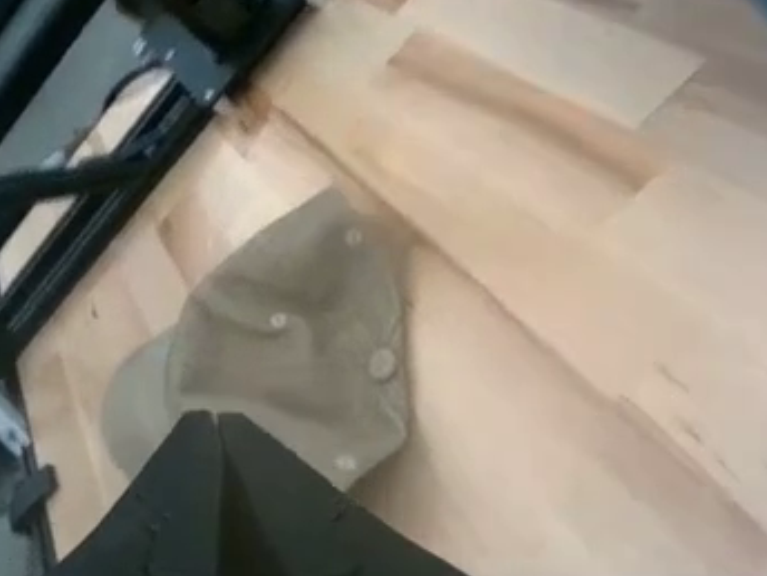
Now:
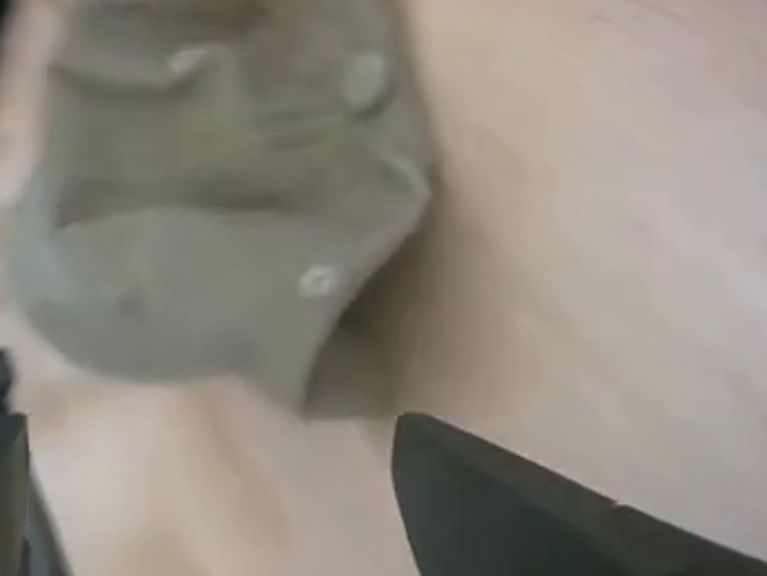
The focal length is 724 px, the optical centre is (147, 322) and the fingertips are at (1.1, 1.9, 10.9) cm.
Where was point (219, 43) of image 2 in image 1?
[301, 317]
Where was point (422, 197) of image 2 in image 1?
[402, 435]
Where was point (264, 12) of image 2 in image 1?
[332, 308]
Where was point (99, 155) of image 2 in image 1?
[214, 357]
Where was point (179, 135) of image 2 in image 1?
[267, 360]
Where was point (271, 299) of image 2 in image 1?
[317, 467]
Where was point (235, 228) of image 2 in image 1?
[294, 422]
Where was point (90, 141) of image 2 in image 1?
[209, 347]
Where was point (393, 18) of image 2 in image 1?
[402, 336]
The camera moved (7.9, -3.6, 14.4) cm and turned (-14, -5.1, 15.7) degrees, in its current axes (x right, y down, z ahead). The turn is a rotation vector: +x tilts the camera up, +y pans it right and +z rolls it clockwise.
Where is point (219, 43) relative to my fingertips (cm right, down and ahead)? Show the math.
In image 1: (301, 317)
Lens distortion: small
Without the rotation = (301, 317) rotated by (14, 5.1, -15.7) degrees = (344, 82)
Parallax in x = 344 − 219 = 125 px
Pixels from centre = 344 − 147 = 197 px
Depth = (focal length × move right − pixels from centre × move ahead) ÷ parallax = (724 × 7.9 − 197 × 14.4) ÷ 125 = (5719.6 − 2836.8) ÷ 125 = 2882.8 ÷ 125 = 23.1 cm
Right of the camera = (x − centre x) × depth ÷ focal length = (219 − 147) × 23.1 ÷ 724 = 2.3 cm
Down from the camera = (y − centre y) × depth ÷ focal length = (43 − 322) × 23.1 ÷ 724 = -8.9 cm
Offset = (right, down, depth) − fingertips = (2.3, -8.9, 23.1) − (1.1, 1.9, 10.9) = (1.2, -10.8, 12.2) cm
Between the fingers? no
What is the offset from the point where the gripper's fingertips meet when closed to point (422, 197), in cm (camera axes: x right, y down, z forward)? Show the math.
In image 1: (402, 435)
Lens distortion: small
Without the rotation = (402, 435) rotated by (14, 5.1, -15.7) degrees = (475, 175)
Parallax in x = 475 − 422 = 53 px
Pixels from centre = 475 − 147 = 328 px
Depth = (focal length × move right − pixels from centre × move ahead) ÷ parallax = (724 × 7.9 − 328 × 14.4) ÷ 53 = (5719.6 − 4723.2) ÷ 53 = 996.4 ÷ 53 = 18.8 cm
Right of the camera = (x − centre x) × depth ÷ focal length = (422 − 147) × 18.8 ÷ 724 = 7.1 cm
Down from the camera = (y − centre y) × depth ÷ focal length = (197 − 322) × 18.8 ÷ 724 = -3.2 cm
Offset = (right, down, depth) − fingertips = (7.1, -3.2, 18.8) − (1.1, 1.9, 10.9) = (6.0, -5.1, 7.9) cm
Between the fingers? no
